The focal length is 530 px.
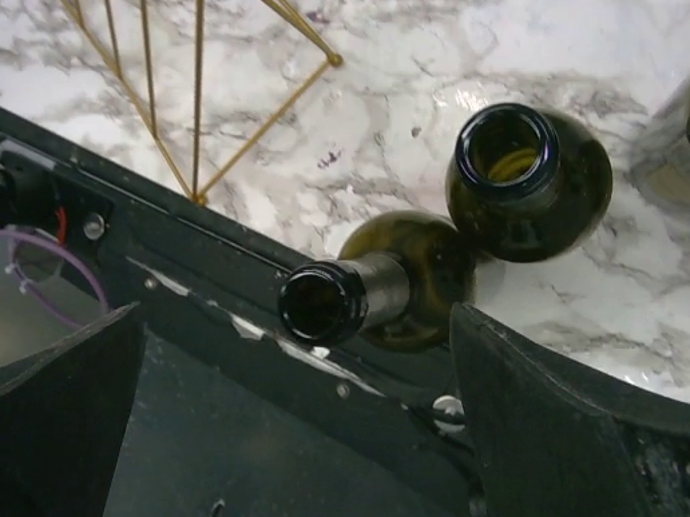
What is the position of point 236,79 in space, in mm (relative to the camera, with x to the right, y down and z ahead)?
(-109, -179, 512)

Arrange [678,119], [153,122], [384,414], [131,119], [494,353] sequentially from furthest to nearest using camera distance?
[131,119]
[153,122]
[384,414]
[678,119]
[494,353]

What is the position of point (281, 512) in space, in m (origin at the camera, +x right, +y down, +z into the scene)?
(-0.062, 0.245, 0.507)

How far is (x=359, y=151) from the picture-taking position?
1.537 ft

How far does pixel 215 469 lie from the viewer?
53.3 cm

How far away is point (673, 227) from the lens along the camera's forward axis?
0.39 meters

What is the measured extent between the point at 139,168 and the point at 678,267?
50.7 cm

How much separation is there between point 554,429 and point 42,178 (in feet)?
2.08

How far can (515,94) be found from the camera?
41.9cm

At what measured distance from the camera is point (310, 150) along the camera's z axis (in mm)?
486

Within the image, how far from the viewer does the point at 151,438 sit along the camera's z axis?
0.56 meters

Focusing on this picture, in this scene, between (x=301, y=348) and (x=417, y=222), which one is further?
(x=301, y=348)

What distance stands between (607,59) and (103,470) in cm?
42.4

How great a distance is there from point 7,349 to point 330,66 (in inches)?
21.23

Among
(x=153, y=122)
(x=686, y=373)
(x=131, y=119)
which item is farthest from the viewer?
(x=131, y=119)

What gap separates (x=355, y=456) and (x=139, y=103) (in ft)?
1.40

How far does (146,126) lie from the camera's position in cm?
54.1

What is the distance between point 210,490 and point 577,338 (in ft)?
1.26

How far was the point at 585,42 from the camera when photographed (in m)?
0.40

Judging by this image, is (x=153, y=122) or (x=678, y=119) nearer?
(x=678, y=119)

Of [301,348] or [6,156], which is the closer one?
[301,348]

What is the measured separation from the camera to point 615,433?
0.07 metres

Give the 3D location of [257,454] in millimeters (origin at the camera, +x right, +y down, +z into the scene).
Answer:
(-87, 193, 515)
